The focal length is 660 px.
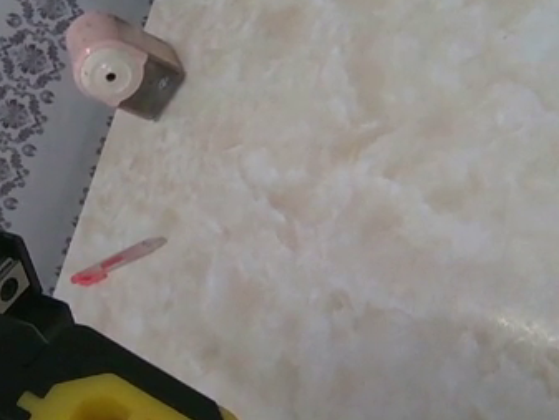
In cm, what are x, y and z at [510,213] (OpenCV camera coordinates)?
(11.0, 0.2, 31.1)

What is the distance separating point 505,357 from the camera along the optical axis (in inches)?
11.56

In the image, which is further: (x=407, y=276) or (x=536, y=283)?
(x=407, y=276)

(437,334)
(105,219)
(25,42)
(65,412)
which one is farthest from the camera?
(25,42)

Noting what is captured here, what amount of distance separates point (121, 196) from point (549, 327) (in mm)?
417

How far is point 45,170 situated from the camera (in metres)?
0.706

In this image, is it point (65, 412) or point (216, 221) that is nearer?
point (65, 412)

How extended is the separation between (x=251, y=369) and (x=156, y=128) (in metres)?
0.260

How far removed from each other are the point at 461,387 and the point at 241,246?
19.6 cm

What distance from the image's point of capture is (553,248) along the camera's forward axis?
0.956ft

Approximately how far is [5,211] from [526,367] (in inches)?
22.47

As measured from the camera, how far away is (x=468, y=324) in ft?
1.022

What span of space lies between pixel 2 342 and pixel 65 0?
62.7cm

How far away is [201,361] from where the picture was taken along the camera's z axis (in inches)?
17.86

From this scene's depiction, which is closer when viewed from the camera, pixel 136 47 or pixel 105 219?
pixel 136 47

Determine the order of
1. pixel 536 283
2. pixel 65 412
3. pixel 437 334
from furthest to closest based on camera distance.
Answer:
1. pixel 437 334
2. pixel 536 283
3. pixel 65 412

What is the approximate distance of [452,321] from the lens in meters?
0.319

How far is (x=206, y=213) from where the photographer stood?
495mm

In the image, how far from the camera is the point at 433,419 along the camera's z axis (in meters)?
0.311

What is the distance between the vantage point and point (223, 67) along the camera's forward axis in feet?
1.740

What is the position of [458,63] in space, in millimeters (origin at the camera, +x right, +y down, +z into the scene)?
(98, -79, 357)

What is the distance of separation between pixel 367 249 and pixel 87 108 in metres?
0.456

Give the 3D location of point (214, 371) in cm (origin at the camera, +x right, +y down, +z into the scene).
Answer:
(-4.4, 10.9, 44.0)
